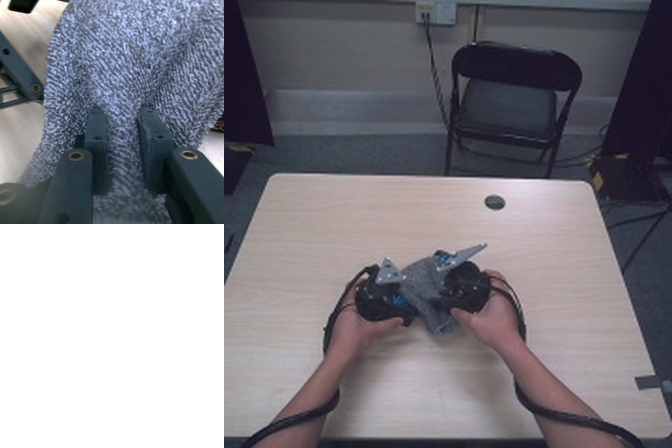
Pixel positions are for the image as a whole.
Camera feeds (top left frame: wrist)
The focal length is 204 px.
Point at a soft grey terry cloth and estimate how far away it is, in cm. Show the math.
Pixel: (148, 61)
Endpoints: (48, 54), (207, 133)
Apparent size = sqrt((207 - 48)**2 + (133 - 54)**2) = 178 px
Real size ~ 8.2 cm
Distance from the camera = focal length * real size / apparent size = 204 * 8.2 / 178 = 9.4 cm
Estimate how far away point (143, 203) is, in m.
0.081
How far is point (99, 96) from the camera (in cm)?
9.6
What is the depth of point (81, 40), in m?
0.097
